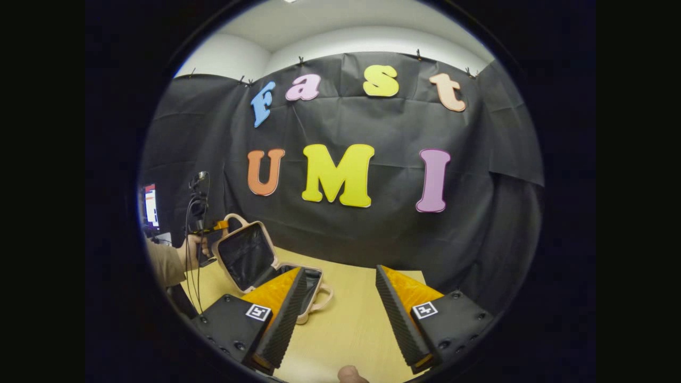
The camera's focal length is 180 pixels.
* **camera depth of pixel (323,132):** 0.813 m
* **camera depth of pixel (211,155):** 1.058 m
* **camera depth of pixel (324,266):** 0.914 m
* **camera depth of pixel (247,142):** 1.030 m
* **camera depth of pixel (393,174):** 0.748 m
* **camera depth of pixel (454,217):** 0.715 m
